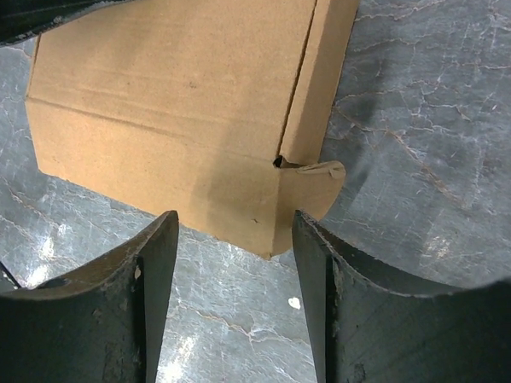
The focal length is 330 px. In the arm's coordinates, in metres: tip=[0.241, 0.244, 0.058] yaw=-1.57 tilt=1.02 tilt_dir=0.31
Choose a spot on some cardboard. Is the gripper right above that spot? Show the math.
Cardboard: pixel (184, 99)
Where the gripper would land: (237, 219)
Offset right in the picture ≈ -0.021 m
Offset up in the picture ≈ 0.055 m
Picture right, in the arm's axes = (cos(yaw), sin(yaw)) = (cos(-1.57), sin(-1.57)) = (0.001, -1.000)
Picture up, in the arm's axes = (-sin(yaw), cos(yaw)) = (1.000, 0.001)
Move = offset right × picture right + offset up × picture up = -0.021 × (0.001, -1.000) + 0.055 × (1.000, 0.001) = (0.055, 0.021) m
Target = tip + move = (0.241, 0.244) + (0.055, 0.021) = (0.296, 0.265) m
Distance to move = √(0.055² + 0.021²) = 0.059 m
Lined up (within 0.02 m)? 0.059 ≥ 0.02, so no
